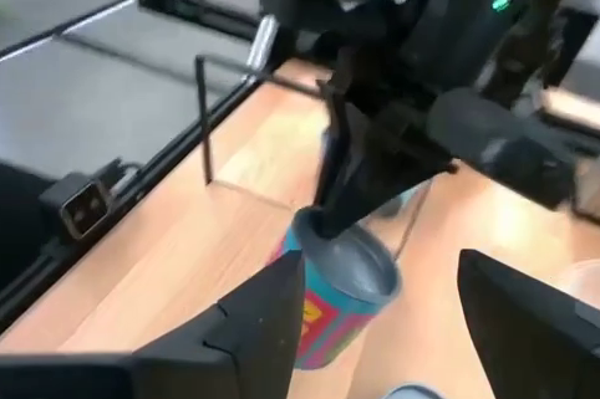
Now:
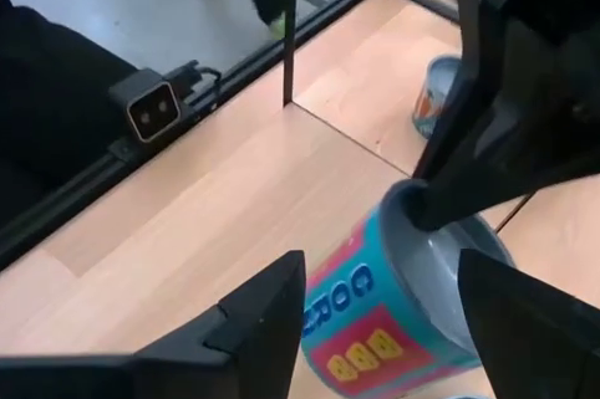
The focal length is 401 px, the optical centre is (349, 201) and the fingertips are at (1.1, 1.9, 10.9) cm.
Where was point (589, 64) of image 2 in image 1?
[390, 124]
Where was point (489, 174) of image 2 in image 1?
[358, 194]
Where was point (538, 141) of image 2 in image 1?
[378, 169]
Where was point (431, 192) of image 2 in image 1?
[325, 212]
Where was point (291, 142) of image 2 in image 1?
[219, 214]
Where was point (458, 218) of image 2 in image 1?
[347, 226]
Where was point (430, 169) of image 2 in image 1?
[322, 198]
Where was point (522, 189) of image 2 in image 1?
[381, 200]
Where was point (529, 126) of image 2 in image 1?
[370, 161]
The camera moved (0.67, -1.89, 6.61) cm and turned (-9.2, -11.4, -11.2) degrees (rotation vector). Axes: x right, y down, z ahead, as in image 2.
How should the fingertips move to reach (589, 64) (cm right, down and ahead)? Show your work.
Match in image 1: (390, 124)
Lens distortion: small
Without the rotation = (390, 124) rotated by (9.2, 11.4, 11.2) degrees = (499, 68)
Shift in x = 499 − 589 = -90 px
Pixels from centre = 499 − 349 = 150 px
Depth = (focal length × move right − pixels from centre × move ahead) / shift = (401 × 0.67 − 150 × 6.61) / (-90) = (268.67 − 991.5) / (-90) = -722.83 / (-90) = 8.0 cm
Right of the camera = (x − centre x) × depth / focal length = (589 − 349) × 8.0 / 401 = 4.8 cm
Down from the camera = (y − centre y) × depth / focal length = (64 − 201) × 8.0 / 401 = -2.7 cm
Offset = (right, down, depth) − fingertips = (4.8, -2.7, 8.0) − (1.1, 1.9, 10.9) = (3.7, -4.6, -2.9) cm
Between the fingers? no
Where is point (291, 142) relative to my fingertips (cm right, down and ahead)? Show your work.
Match in image 1: (219, 214)
Lens distortion: small
Without the rotation = (219, 214) rotated by (9.2, 11.4, 11.2) degrees = (308, 133)
Shift in x = 308 − 291 = 17 px
Pixels from centre = 308 − 349 = -41 px
Depth = (focal length × move right − pixels from centre × move ahead) / shift = (401 × 0.67 − (-41) × 6.61) / 17 = (268.67 − (-271.01)) / 17 = 539.68 / 17 = 31.7 cm
Right of the camera = (x − centre x) × depth / focal length = (291 − 349) × 31.7 / 401 = -4.6 cm
Down from the camera = (y − centre y) × depth / focal length = (142 − 201) × 31.7 / 401 = -4.7 cm
Offset = (right, down, depth) − fingertips = (-4.6, -4.7, 31.7) − (1.1, 1.9, 10.9) = (-5.7, -6.6, 20.8) cm
Between the fingers? no
